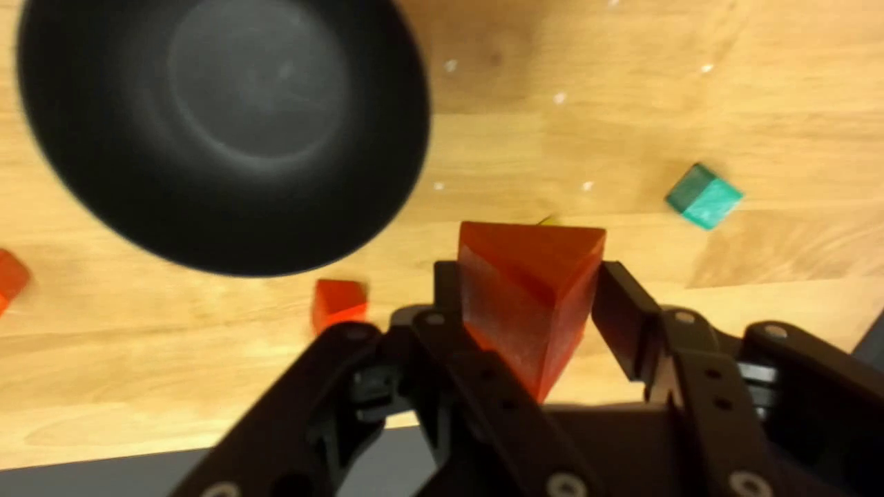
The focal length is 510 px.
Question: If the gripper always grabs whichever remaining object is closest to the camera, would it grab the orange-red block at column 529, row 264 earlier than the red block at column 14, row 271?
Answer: Yes

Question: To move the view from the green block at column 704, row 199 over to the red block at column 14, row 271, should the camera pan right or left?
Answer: Left

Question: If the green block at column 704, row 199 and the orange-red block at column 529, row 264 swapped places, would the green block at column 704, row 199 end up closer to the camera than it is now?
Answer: Yes

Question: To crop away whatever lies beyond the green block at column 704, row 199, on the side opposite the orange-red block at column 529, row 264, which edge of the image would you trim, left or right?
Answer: Right

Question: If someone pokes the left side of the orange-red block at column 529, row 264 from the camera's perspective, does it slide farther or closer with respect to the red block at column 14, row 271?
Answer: Farther

